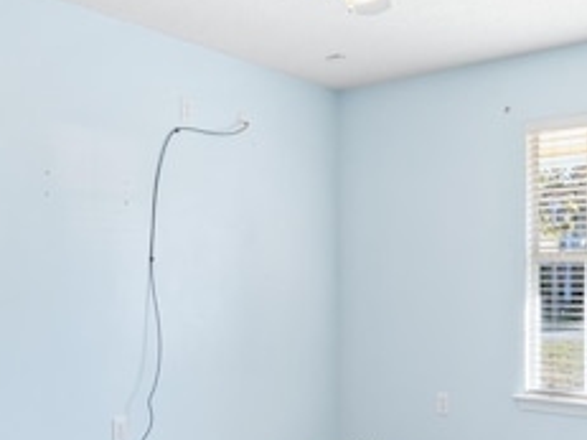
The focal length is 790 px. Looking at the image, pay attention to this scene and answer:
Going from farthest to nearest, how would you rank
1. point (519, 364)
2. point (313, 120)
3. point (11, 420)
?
1. point (313, 120)
2. point (519, 364)
3. point (11, 420)

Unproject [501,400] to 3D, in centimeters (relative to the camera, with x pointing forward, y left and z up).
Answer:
(414, -114, -98)

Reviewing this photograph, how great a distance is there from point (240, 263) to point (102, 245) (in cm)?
90

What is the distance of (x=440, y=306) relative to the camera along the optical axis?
4.45 metres

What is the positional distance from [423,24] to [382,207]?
132cm

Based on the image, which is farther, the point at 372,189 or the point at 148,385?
the point at 372,189

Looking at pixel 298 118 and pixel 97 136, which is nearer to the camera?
pixel 97 136

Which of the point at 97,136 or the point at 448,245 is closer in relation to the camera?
the point at 97,136

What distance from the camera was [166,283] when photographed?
3956mm

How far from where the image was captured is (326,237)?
16.1 feet

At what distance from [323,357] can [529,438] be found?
1.37 metres

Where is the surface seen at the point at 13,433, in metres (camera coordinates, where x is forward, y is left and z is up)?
(3.28, 1.15, -0.89)

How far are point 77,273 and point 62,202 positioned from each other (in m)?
0.32

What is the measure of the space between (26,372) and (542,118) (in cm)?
279

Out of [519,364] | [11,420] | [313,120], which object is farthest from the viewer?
[313,120]

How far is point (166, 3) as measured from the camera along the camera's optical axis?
11.7ft

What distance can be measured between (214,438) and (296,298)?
98cm

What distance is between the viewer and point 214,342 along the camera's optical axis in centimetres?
418

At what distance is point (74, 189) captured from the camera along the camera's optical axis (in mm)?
3582

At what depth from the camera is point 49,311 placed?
345cm

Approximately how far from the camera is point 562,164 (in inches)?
160

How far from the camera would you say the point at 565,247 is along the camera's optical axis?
4.01 meters

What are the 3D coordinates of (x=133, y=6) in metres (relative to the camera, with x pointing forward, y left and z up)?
(3.62, 0.69, 0.93)
